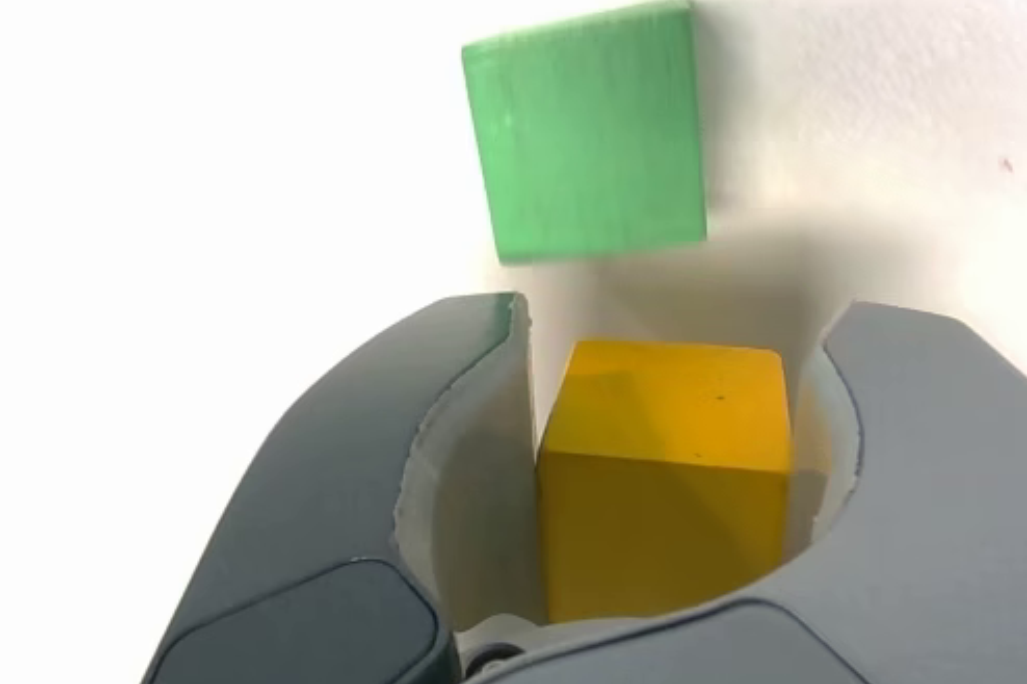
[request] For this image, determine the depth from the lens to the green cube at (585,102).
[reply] Maybe 5.4 in.
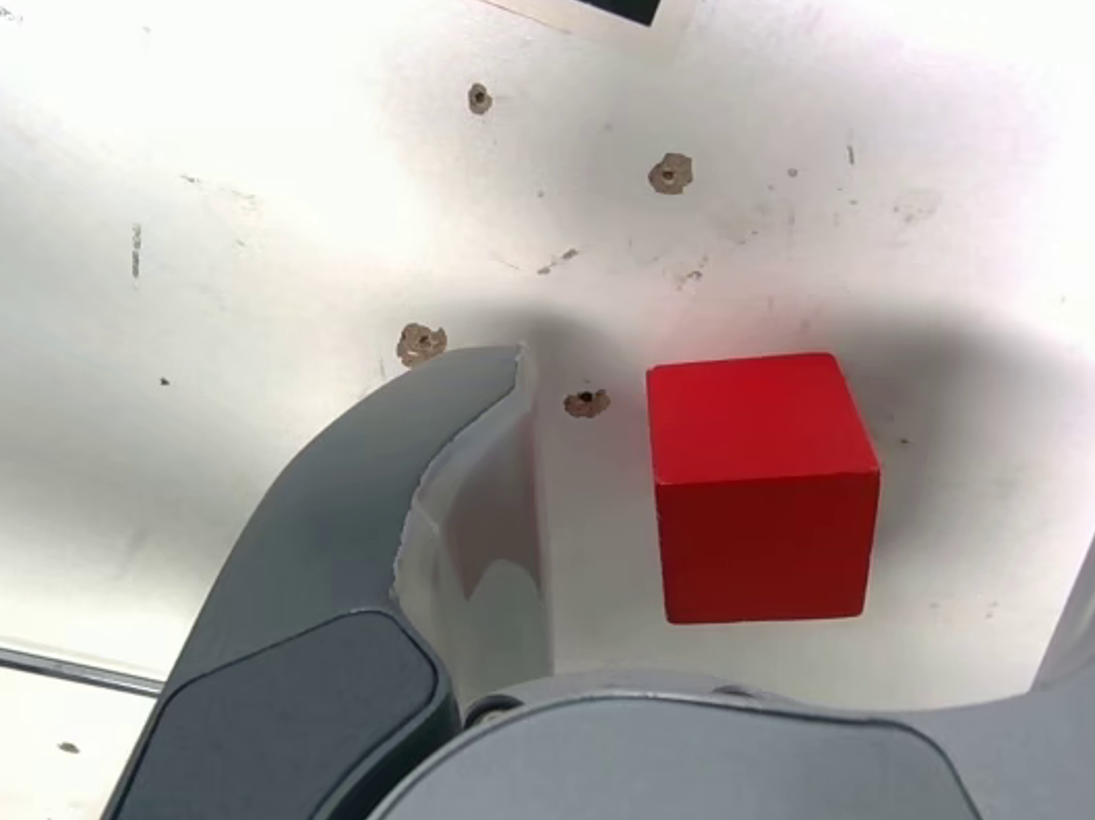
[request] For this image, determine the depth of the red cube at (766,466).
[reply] Maybe 5.5 in.
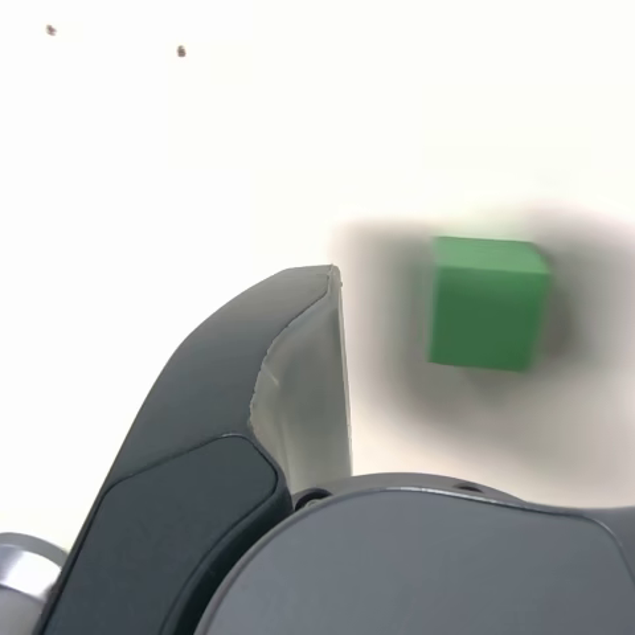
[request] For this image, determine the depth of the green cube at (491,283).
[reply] Maybe 7.1 in.
